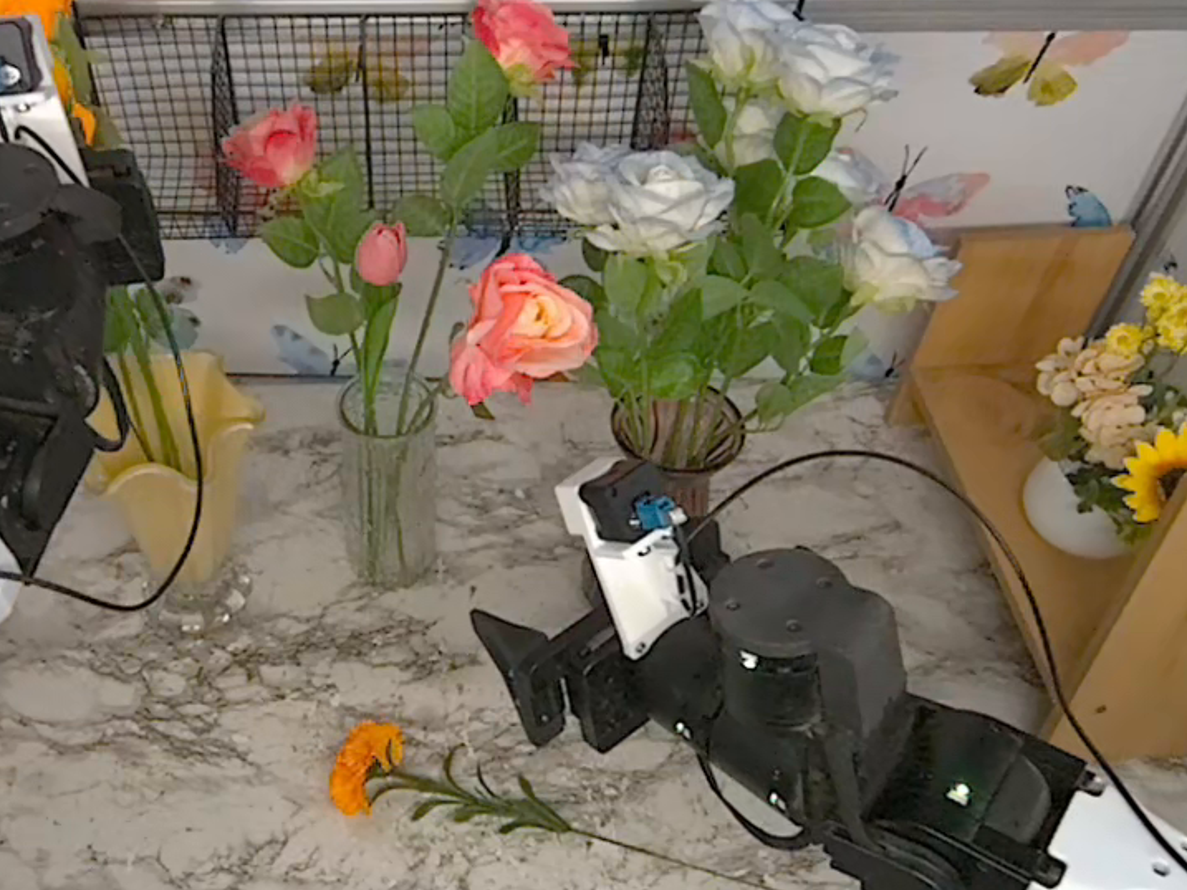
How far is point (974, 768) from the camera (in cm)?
51.4
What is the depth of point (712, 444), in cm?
92.5
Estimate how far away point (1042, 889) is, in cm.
47.7
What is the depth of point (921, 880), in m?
0.49
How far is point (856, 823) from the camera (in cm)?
51.4
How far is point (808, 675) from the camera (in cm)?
50.3
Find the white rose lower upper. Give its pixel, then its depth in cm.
(618, 196), 76.2 cm
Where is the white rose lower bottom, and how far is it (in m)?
(641, 200), 0.762 m
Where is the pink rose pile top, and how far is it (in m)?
(527, 328), 0.666 m
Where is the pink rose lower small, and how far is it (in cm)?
(381, 250), 87.2 cm
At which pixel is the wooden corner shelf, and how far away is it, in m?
(1167, 627), 0.856 m
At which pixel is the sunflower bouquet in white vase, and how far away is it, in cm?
(1116, 450), 89.4 cm
